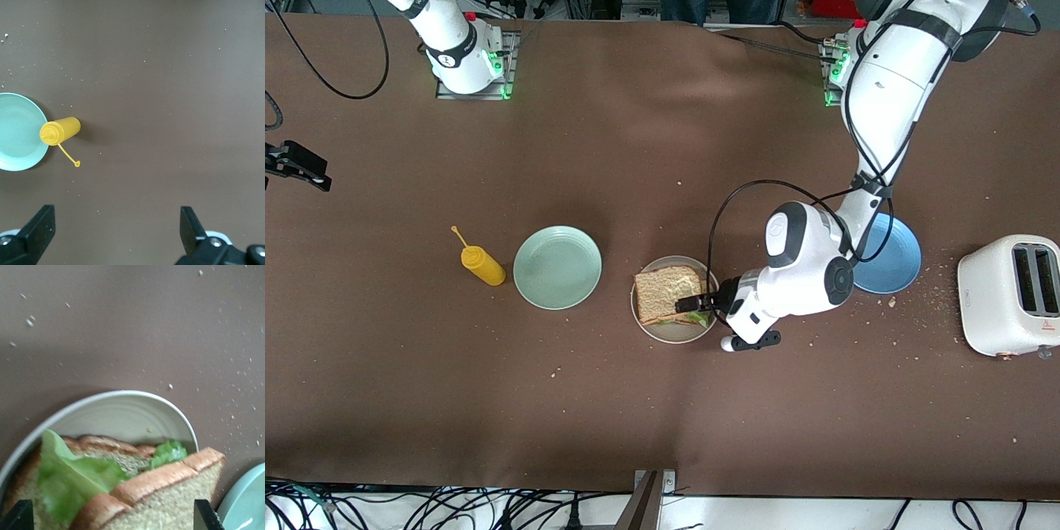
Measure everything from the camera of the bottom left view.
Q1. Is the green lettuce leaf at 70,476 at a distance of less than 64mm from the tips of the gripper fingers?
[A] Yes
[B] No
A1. A

